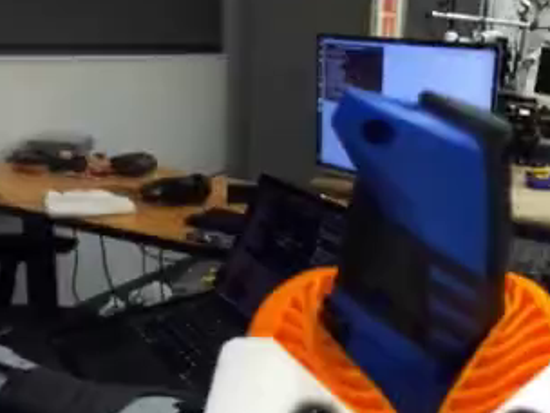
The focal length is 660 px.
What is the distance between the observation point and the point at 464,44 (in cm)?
141.8

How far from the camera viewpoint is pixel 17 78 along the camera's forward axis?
2424 mm

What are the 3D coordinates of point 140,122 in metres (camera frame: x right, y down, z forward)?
(-0.553, -0.354, 2.972)

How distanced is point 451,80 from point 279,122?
6.539ft

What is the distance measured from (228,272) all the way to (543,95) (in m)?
4.68

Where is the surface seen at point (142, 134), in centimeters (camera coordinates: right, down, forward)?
(-55.0, -30.3, 299.1)

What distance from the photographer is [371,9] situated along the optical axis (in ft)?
10.11

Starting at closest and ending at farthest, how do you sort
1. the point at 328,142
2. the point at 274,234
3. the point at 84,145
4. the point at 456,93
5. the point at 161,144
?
the point at 274,234 < the point at 456,93 < the point at 328,142 < the point at 84,145 < the point at 161,144

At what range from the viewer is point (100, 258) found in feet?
9.71

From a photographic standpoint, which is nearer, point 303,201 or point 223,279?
point 303,201

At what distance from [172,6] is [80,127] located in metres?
0.76

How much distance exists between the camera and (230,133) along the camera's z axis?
357.6cm

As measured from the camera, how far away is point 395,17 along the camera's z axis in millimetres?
3367

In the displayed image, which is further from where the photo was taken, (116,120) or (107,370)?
(116,120)

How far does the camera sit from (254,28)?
340.6cm

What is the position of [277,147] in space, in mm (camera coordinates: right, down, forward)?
(23, -299, 3445)

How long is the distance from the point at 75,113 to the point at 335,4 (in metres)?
1.29

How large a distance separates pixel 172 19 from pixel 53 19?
0.68 metres

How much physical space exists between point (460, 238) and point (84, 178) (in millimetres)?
2108

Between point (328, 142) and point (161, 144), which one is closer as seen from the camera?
point (328, 142)

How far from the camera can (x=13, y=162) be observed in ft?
7.51

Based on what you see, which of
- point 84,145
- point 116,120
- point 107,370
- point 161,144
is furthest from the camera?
point 161,144

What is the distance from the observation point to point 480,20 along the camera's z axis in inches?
214.65
